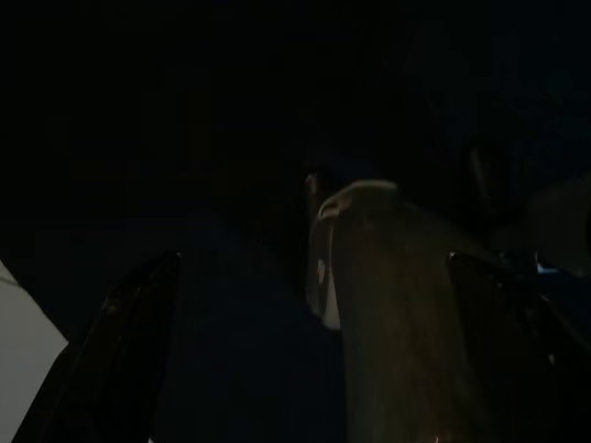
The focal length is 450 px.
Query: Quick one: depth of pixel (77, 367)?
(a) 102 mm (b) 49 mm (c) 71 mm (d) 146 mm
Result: c
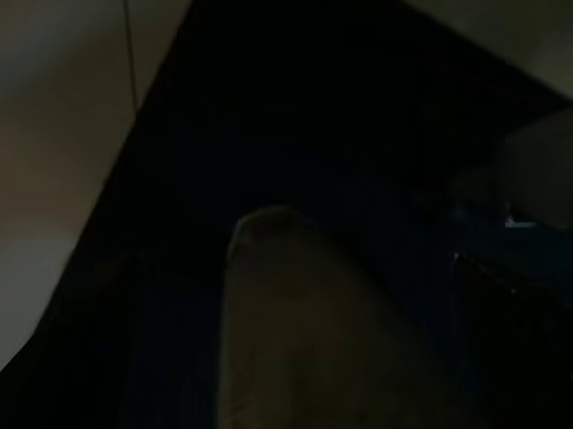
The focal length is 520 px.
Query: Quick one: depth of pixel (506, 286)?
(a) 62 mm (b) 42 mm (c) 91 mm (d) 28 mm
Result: c
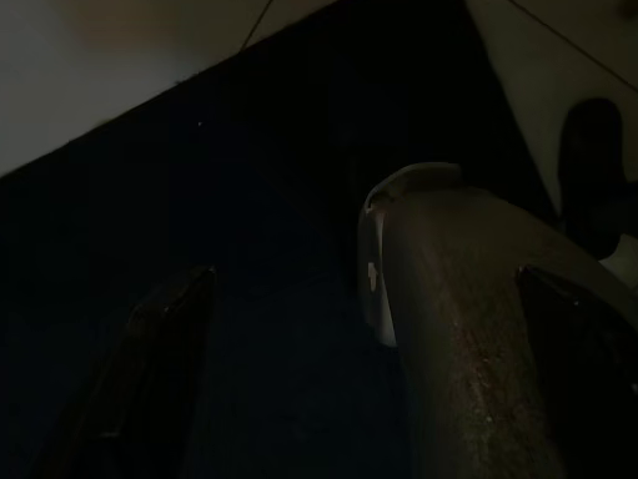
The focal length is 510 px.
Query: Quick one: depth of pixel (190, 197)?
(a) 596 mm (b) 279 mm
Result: a
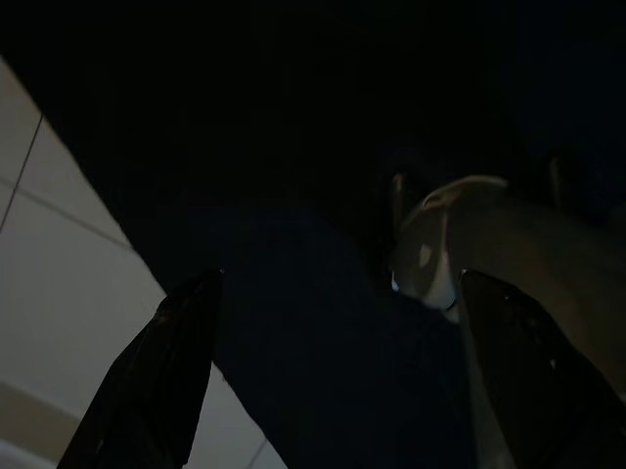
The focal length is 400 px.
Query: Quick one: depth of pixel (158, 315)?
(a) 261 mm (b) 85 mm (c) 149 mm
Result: b
